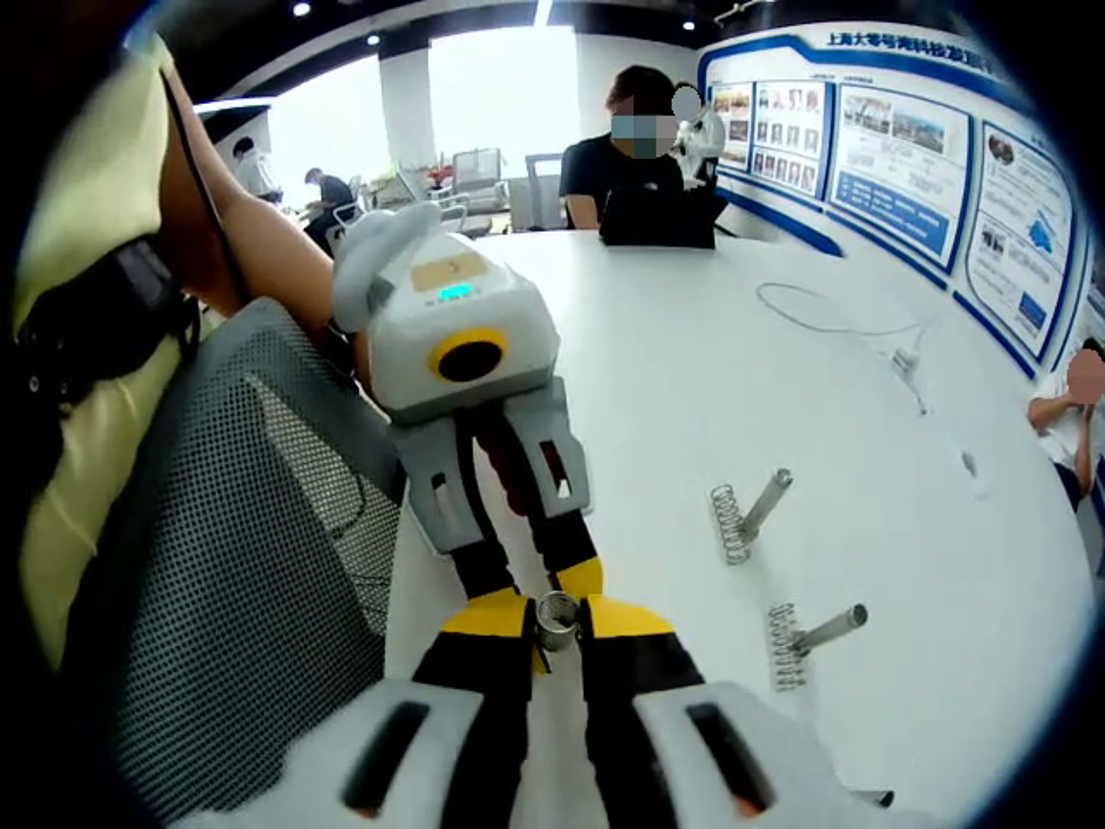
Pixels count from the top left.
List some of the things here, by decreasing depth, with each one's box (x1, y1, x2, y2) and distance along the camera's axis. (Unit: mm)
gray mesh chair: [452, 149, 509, 214], 2628 mm
gray mesh chair: [525, 154, 566, 230], 1138 mm
black laptop: [599, 183, 718, 249], 548 mm
metal rod: [741, 468, 792, 541], 164 mm

